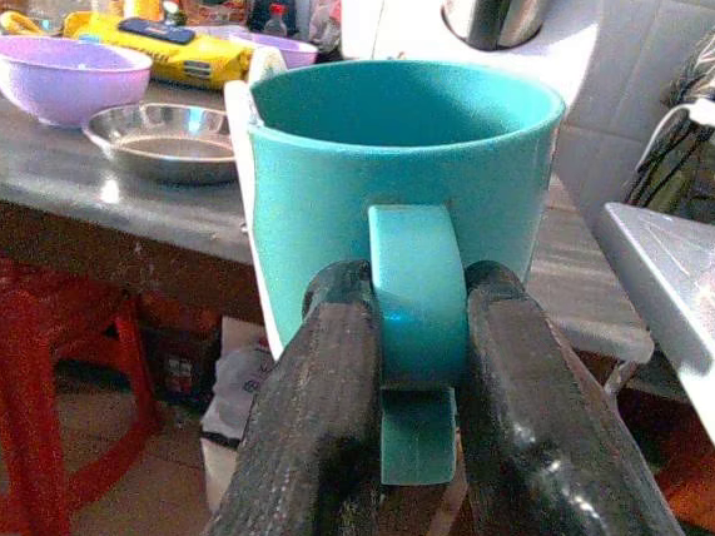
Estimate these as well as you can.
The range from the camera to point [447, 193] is 9.3 centimetres.
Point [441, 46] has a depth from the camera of 70.9 centimetres.
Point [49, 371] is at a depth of 71.1 centimetres.
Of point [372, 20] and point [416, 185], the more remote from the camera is point [372, 20].
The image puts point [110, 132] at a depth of 45.2 centimetres.
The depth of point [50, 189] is 38.3 centimetres.
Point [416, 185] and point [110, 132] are 44.3 centimetres apart.
